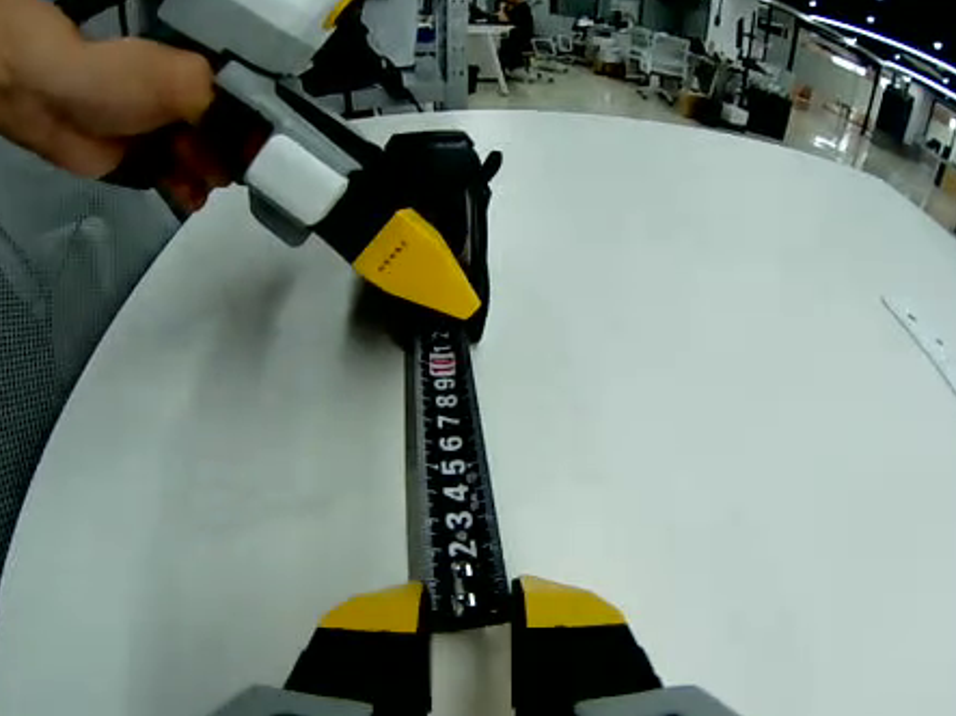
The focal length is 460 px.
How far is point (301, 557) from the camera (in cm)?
13.8
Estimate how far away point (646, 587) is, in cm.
13.3
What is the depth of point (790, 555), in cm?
13.5
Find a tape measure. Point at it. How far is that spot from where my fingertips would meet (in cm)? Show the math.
Where the fingertips would meet: at (491, 574), depth ~ 12.5 cm
Tape measure: at (456, 544), depth ~ 12.4 cm
Ahead = object depth - fingertip depth = 12.4 - 12.5 = -0.1 cm
Right of the fingertips ~ -1.0 cm
Down from the fingertips ~ -1.1 cm
Total distance = sqrt(ahead**2 + right**2 + down**2) = sqrt((-0.1)**2 + (-1.0)**2 + (-1.1)**2) = 1.5 cm
